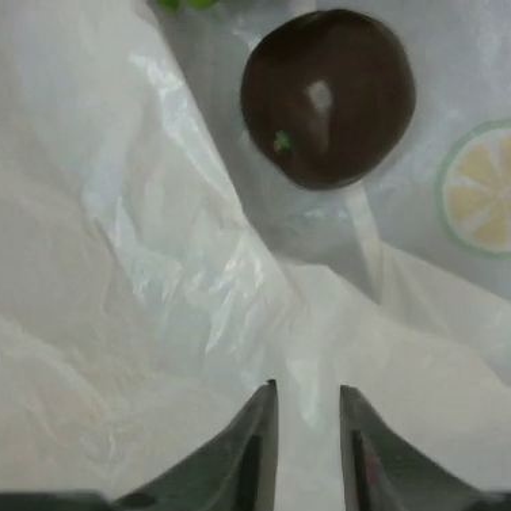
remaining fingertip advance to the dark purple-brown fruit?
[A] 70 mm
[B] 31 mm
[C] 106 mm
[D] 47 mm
[C] 106 mm
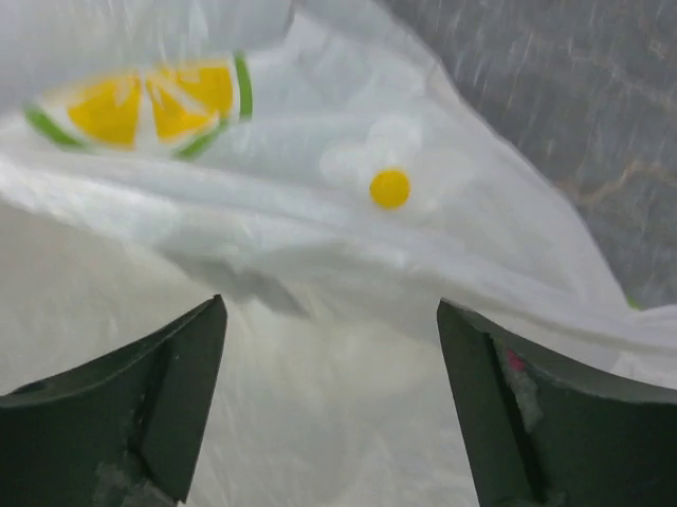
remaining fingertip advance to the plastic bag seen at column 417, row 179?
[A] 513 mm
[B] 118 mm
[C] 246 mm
[B] 118 mm
